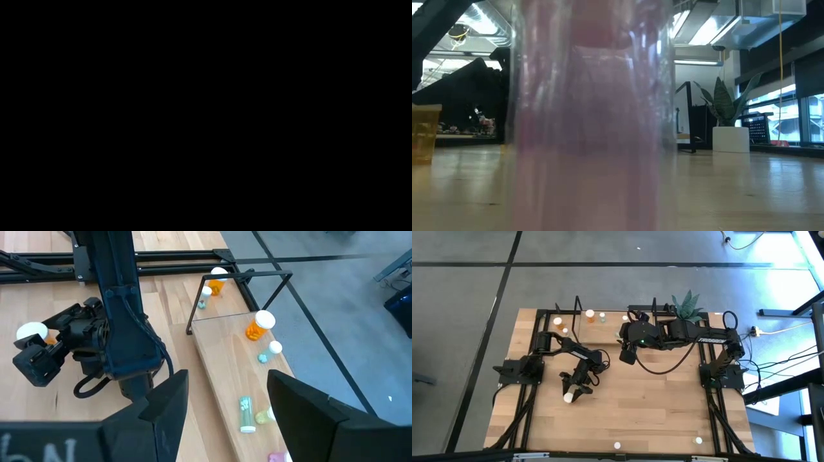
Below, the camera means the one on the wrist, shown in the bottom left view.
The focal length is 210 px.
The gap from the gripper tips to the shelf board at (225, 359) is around 345 millimeters.
